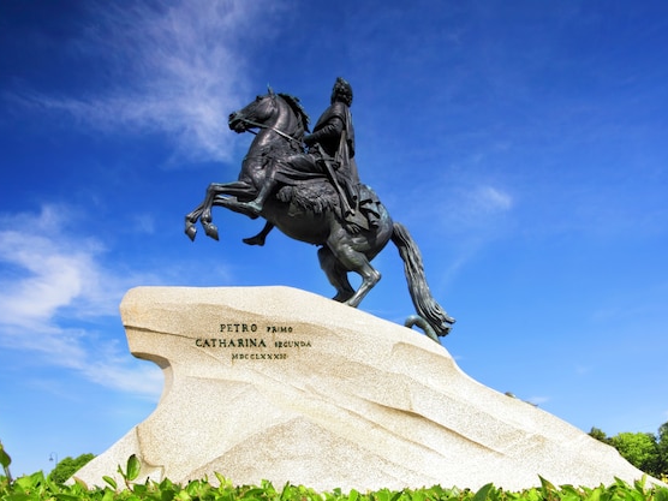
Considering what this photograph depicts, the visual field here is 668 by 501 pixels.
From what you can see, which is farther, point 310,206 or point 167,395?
point 310,206

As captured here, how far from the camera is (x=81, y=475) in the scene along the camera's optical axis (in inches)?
275

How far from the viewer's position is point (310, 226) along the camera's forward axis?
30.9 feet

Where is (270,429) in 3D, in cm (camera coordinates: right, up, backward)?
(-65, -185, -667)

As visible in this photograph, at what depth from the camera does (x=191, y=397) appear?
7.09 metres

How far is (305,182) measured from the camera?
9.34 meters

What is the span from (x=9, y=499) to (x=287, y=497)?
4.14 feet

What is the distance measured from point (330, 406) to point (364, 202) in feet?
11.5

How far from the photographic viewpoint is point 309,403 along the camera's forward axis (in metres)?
7.14

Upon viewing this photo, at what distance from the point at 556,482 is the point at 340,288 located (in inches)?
160

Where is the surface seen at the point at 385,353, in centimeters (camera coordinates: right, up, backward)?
(58, -118, -740)

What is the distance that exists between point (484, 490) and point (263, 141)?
803 centimetres

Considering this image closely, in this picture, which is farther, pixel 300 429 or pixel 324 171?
pixel 324 171

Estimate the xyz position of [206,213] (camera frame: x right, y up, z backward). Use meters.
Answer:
(-1.72, 0.50, -8.62)

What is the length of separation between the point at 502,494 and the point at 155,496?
1723 millimetres

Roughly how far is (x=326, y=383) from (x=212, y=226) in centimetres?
272

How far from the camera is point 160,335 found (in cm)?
752

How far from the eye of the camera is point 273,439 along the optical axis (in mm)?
6656

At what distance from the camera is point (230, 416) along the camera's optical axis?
6.86m

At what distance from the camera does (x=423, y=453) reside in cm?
712

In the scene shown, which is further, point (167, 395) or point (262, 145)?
point (262, 145)
